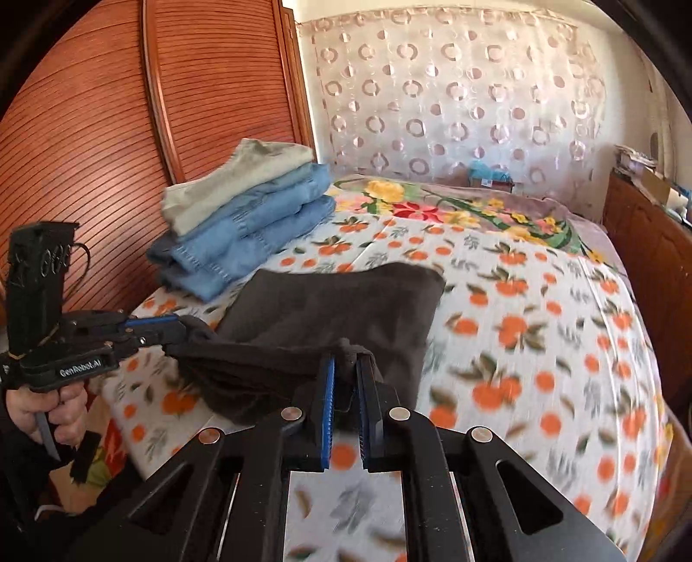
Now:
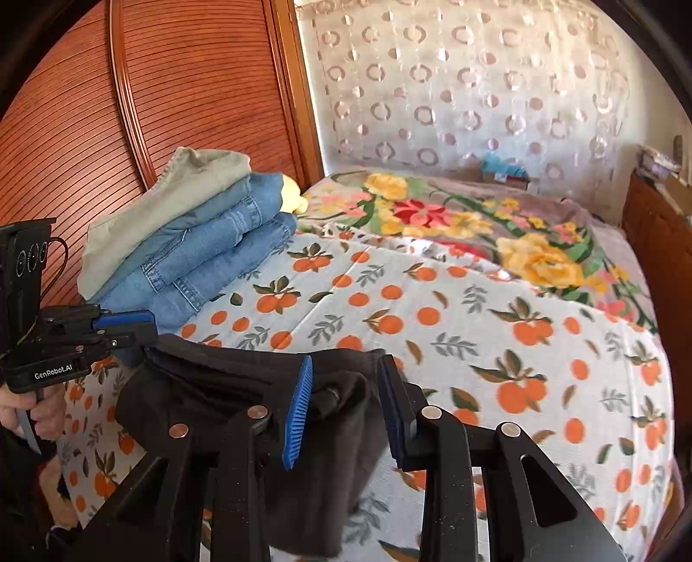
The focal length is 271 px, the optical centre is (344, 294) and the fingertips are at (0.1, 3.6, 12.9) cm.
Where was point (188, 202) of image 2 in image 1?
[272, 172]
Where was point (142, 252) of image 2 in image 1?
[234, 204]
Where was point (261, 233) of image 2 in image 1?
[314, 205]
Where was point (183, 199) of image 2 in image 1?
[269, 169]
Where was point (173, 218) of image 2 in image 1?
[260, 183]
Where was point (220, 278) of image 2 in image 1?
[286, 234]
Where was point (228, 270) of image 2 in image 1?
[292, 229]
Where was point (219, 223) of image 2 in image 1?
[290, 192]
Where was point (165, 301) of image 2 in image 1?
[243, 247]
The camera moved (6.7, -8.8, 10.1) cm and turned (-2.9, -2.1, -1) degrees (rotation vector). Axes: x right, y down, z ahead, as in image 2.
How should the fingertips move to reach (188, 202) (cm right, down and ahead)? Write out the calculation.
Match in image 1: (272, 172)
Lens distortion: too large to triangulate
Depth: about 21.4 cm
Right of the camera: about -14.7 cm
Down from the camera: about -8.7 cm
From the fingertips = (right, down, depth) - fingertips = (-14.7, -8.7, 21.4) - (0.1, 3.6, 12.9) = (-14.8, -12.3, 8.5) cm
Would closing now pinch that exact spot? no
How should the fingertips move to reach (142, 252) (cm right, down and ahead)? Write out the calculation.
Match in image 1: (234, 204)
Lens distortion: too large to triangulate
Depth: about 19.8 cm
Right of the camera: about -18.8 cm
Down from the camera: about -4.0 cm
From the fingertips = (right, down, depth) - fingertips = (-18.8, -4.0, 19.8) - (0.1, 3.6, 12.9) = (-18.9, -7.6, 6.9) cm
Would closing now pinch that exact spot? no
